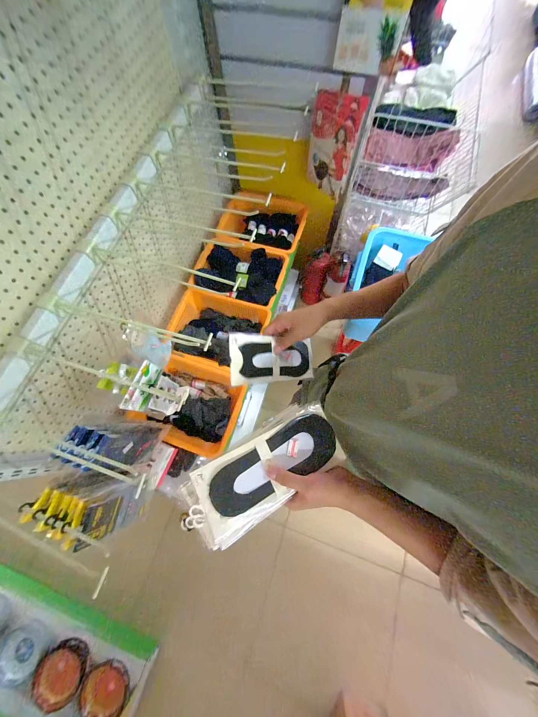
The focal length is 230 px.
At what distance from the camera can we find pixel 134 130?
62.2 centimetres

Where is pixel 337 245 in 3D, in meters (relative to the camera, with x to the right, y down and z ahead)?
(0.376, -0.619, 1.284)

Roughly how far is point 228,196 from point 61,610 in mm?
2036

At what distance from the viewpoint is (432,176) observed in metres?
1.021

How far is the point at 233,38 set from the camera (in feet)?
2.345

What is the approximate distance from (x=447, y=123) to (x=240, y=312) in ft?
4.168

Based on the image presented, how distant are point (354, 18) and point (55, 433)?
54.35 inches

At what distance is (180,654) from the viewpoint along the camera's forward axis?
44.11 inches

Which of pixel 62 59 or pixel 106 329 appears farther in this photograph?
pixel 106 329

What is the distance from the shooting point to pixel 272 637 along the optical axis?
1.233 meters

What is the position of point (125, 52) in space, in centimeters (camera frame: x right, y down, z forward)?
(-34.5, -73.3, 56.2)

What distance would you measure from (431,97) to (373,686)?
2726mm

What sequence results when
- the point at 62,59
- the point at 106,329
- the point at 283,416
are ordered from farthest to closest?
the point at 106,329, the point at 62,59, the point at 283,416

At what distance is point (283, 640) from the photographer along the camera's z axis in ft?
4.067

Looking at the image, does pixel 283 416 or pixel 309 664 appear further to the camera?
pixel 309 664

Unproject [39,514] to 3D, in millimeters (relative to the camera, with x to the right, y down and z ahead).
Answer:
(-381, 258, 390)

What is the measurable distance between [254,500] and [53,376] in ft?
2.041

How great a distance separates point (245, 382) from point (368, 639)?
180.8cm

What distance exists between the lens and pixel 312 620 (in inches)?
52.04

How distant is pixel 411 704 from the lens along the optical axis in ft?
3.599

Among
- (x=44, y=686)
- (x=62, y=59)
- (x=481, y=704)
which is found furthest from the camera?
(x=481, y=704)

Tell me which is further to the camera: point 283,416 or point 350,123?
point 350,123

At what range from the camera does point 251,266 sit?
1007 mm
